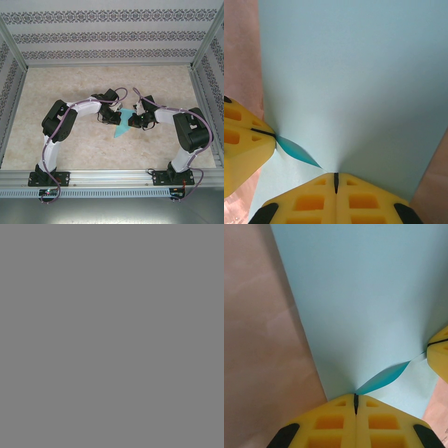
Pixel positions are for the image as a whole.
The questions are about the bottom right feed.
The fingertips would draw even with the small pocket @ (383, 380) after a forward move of one centimetre.
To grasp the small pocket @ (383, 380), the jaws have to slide right.
